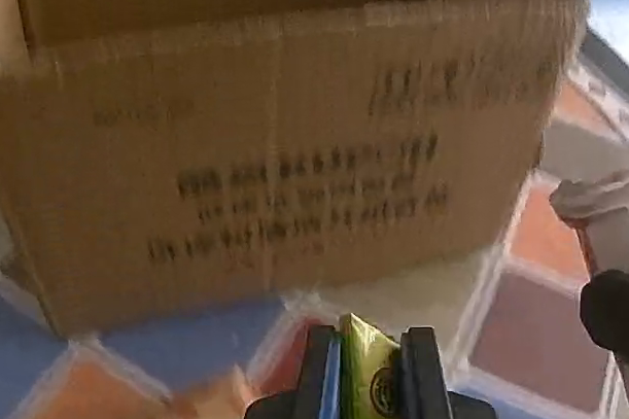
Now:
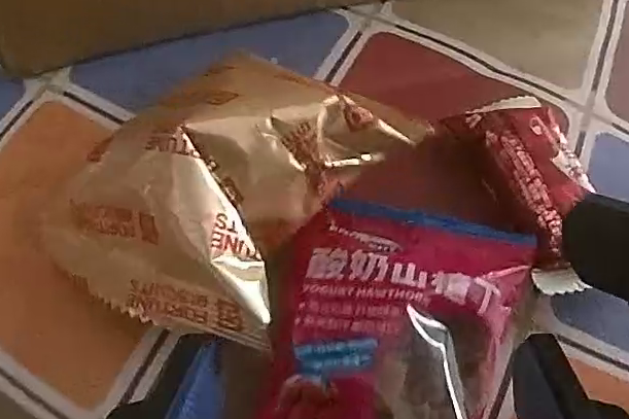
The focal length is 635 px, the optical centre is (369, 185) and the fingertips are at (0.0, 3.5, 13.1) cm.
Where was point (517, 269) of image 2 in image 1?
out of view
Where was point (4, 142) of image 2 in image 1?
[57, 384]
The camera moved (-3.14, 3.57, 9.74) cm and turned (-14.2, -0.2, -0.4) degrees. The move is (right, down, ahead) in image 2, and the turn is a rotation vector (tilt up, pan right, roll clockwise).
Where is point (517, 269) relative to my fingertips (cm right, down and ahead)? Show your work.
Match in image 1: out of view, so can't triangulate
Depth by eye: about 14.2 cm
Right of the camera = (x - centre x) * depth / focal length = (517 - 369) * 14.2 / 635 = 3.3 cm
Down from the camera = (y - centre y) * depth / focal length = (269 - 185) * 14.2 / 635 = 1.9 cm
Offset = (right, down, depth) - fingertips = (3.3, 1.9, 14.2) - (0.0, 3.5, 13.1) = (3.3, -1.6, 1.1) cm
Between the fingers? maybe
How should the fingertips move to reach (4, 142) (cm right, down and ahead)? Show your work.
Match in image 1: (57, 384)
Lens distortion: too large to triangulate
Depth by eye: about 15.9 cm
Right of the camera: about -10.4 cm
Down from the camera: about -1.2 cm
Offset = (right, down, depth) - fingertips = (-10.4, -1.2, 15.9) - (0.0, 3.5, 13.1) = (-10.4, -4.7, 2.8) cm
Between the fingers? no
